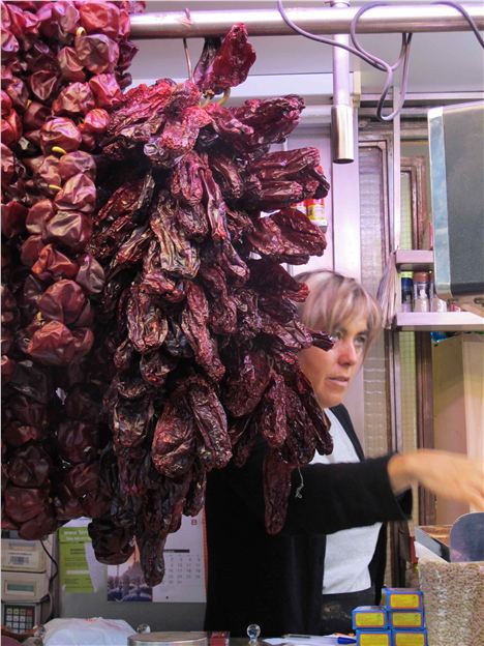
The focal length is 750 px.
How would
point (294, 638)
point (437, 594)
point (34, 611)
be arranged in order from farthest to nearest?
1. point (34, 611)
2. point (294, 638)
3. point (437, 594)

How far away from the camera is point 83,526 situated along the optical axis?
209 centimetres

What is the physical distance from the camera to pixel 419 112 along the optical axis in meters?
2.14

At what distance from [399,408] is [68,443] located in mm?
1517

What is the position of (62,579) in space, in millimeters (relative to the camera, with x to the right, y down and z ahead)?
(-483, 688, 2020)

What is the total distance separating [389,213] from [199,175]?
5.18 feet

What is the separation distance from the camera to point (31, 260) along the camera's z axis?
2.34 feet

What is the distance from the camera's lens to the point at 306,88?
1.97 meters

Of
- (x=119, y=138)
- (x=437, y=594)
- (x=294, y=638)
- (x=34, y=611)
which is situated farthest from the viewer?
(x=34, y=611)

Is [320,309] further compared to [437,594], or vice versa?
[320,309]

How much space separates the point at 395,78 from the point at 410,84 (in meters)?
0.07

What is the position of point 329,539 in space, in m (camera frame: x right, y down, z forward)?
(0.21, 0.52, 1.80)

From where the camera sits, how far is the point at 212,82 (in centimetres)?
82

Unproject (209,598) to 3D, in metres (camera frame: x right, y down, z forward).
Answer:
(-0.06, 0.54, 1.48)

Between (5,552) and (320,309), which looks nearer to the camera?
(320,309)

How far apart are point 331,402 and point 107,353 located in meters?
0.65

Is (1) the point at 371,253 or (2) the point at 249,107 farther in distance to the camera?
(1) the point at 371,253

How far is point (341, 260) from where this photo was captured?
82.0 inches

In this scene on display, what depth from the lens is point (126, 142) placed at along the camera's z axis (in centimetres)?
73

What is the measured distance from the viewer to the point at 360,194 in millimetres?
2250

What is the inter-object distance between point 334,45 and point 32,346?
0.47 m

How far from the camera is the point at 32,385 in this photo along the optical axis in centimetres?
75

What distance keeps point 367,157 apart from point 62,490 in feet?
5.59
